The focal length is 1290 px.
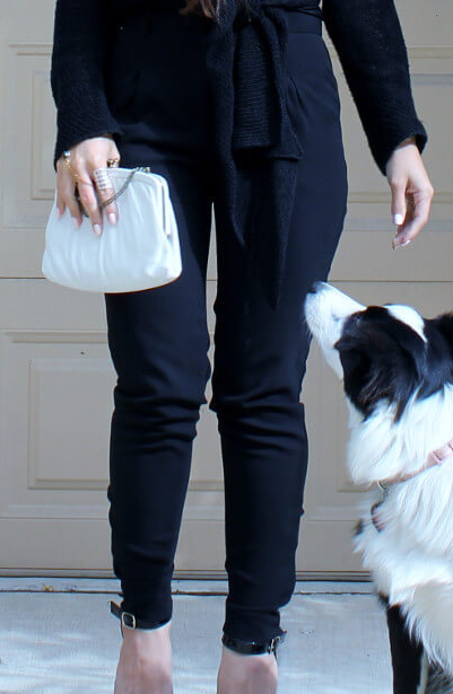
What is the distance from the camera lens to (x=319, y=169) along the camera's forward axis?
80.8 inches

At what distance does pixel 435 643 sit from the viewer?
1885 mm

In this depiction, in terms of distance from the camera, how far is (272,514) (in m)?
2.08

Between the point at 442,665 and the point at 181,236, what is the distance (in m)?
0.75

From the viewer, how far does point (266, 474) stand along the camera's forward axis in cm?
207

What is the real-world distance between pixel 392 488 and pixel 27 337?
5.05 feet

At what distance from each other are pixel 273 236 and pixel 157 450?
0.38 metres

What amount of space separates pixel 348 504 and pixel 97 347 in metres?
0.73

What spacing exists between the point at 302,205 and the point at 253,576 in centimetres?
59

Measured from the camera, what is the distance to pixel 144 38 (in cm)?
204

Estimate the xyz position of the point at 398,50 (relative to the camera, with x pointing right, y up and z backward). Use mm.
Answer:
(290, 502, -2138)

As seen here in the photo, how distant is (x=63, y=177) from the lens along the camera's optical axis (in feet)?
6.56

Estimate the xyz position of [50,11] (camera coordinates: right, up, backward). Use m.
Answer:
(-0.44, 0.83, -3.16)

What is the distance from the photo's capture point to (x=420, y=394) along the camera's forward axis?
1827 mm

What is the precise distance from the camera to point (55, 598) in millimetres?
3110

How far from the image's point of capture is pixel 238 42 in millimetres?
1991

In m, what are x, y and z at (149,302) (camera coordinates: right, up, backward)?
(-0.12, 0.07, -2.03)

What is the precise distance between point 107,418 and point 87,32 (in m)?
1.33
